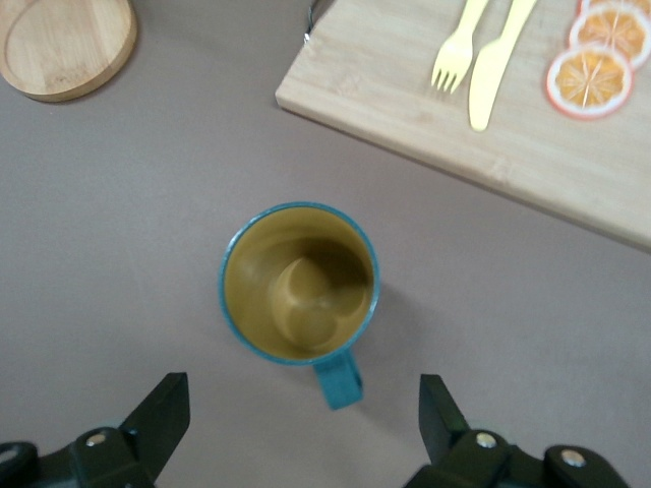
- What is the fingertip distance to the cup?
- approximately 13.2cm
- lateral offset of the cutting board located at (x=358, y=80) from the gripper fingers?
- right: 3.4cm
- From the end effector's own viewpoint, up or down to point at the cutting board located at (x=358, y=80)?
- up
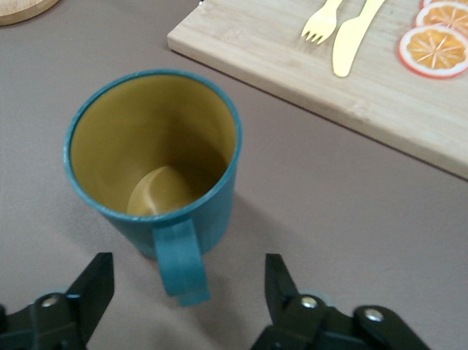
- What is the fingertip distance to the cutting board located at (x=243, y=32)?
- approximately 23.1cm
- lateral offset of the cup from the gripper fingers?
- left: 2.9cm
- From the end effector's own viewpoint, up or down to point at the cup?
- up
